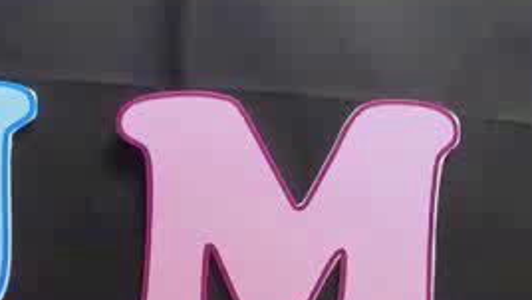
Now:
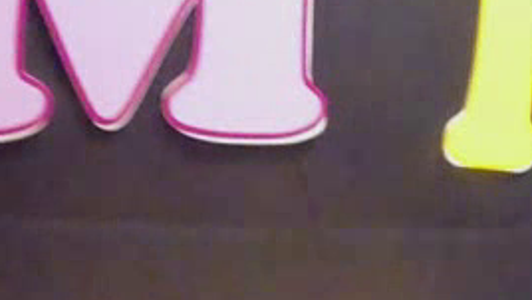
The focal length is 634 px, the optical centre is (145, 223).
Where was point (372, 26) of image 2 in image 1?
[481, 251]
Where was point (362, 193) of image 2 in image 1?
out of view
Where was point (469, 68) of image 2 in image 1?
out of view
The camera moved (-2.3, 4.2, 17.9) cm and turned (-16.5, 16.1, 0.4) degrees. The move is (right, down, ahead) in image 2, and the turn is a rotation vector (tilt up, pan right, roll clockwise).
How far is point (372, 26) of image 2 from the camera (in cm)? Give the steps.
In image 1: (481, 251)
Lens distortion: too large to triangulate
Depth ≈ 54.0 cm
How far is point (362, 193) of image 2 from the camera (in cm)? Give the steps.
In image 1: out of view, so can't triangulate
Depth ≈ 58.8 cm
